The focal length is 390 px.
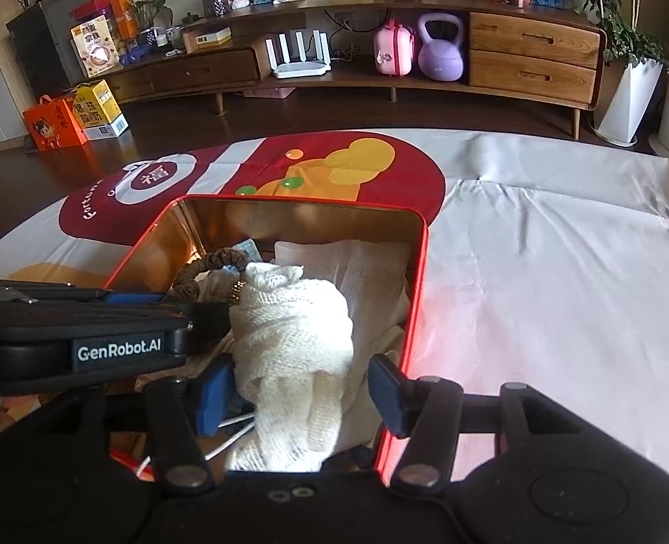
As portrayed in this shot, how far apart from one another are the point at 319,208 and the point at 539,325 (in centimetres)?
16.5

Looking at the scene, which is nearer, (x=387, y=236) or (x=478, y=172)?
(x=387, y=236)

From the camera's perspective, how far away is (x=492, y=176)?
347 mm

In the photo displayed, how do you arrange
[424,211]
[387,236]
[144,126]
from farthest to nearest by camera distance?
[144,126] > [424,211] > [387,236]

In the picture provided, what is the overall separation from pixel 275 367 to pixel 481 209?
252 mm

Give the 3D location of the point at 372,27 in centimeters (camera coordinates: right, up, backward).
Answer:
(18.5, 107.2, -148.9)

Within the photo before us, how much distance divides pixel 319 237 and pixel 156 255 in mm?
116

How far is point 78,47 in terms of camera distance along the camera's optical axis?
4.866 feet

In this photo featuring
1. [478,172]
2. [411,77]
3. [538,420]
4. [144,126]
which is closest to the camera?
[538,420]

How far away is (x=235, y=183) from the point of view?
38.3 cm

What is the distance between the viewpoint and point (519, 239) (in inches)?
11.34

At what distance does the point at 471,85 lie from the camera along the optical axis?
4.204ft

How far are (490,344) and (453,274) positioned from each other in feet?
0.202

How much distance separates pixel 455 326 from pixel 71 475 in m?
0.230

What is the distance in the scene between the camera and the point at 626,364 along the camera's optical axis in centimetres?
20.2

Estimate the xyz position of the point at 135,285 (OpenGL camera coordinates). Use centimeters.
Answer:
(-13.2, -0.9, -23.9)

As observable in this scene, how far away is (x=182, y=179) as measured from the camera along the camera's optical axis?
0.405 metres

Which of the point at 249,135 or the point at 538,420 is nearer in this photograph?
the point at 538,420

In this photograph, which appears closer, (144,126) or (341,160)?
(341,160)

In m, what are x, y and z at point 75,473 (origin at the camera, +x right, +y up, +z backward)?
(-0.041, -0.033, -0.047)

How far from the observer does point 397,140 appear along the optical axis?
41.0cm

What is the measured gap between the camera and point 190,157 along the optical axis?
0.438 meters

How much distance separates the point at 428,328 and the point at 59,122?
91.49 inches
